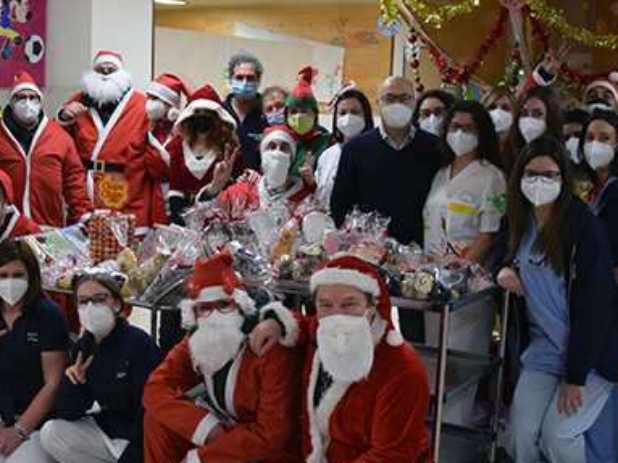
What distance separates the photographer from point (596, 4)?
5.15 m

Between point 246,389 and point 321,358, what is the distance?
1.28 ft

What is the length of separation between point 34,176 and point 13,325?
1418mm

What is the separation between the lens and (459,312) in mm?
3852

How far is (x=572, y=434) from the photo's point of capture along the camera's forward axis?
11.4 feet

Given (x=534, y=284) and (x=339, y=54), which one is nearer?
(x=534, y=284)

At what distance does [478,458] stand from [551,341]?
3.25 feet

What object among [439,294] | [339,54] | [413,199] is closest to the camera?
[439,294]

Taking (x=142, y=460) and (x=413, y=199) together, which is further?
(x=413, y=199)

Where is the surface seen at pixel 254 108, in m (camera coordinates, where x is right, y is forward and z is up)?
(-0.32, 5.16, 0.71)

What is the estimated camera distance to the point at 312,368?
2913 millimetres

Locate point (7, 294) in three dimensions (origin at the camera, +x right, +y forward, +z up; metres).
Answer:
(-1.22, 3.53, -0.25)

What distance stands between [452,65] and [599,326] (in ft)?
7.50

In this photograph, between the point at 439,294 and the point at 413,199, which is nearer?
the point at 439,294

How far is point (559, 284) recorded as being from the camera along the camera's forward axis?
343 centimetres

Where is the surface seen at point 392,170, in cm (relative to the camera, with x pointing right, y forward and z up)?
(37, 398, 27)

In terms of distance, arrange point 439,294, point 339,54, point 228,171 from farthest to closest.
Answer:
point 339,54 > point 228,171 > point 439,294

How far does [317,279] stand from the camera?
9.32 feet

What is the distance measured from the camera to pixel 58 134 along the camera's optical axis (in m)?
4.91

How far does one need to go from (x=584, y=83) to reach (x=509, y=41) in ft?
1.78

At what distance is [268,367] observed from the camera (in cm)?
301

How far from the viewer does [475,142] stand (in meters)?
3.78

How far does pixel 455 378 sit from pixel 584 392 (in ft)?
1.63
